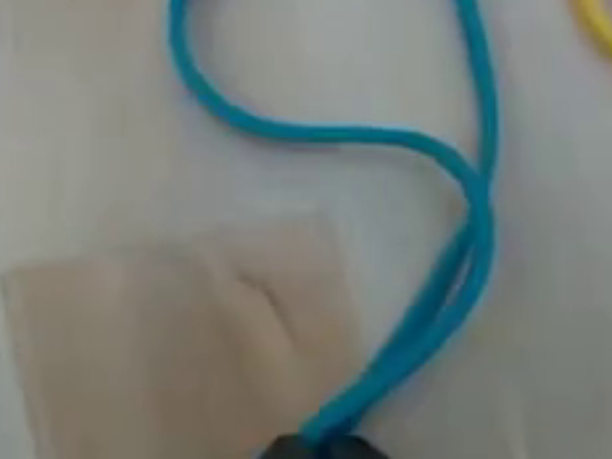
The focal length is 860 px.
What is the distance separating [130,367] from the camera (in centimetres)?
9.4

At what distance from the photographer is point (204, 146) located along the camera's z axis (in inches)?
3.88

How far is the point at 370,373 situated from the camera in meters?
0.099

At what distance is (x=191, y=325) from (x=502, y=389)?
37 mm

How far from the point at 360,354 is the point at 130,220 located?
30 mm

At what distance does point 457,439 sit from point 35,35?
6.7cm

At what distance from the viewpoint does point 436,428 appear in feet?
0.325

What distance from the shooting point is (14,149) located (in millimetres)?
95

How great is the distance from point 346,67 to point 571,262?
0.035 metres

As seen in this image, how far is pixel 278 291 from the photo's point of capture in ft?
0.322

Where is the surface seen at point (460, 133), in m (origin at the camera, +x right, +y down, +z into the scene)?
(0.018, -0.011, 0.103)

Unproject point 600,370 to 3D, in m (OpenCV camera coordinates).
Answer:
(0.034, 0.017, 0.102)

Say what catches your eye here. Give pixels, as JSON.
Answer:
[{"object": "blue rubber band", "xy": [373, 135]}]

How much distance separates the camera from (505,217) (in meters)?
0.103

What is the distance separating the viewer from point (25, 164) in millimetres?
95
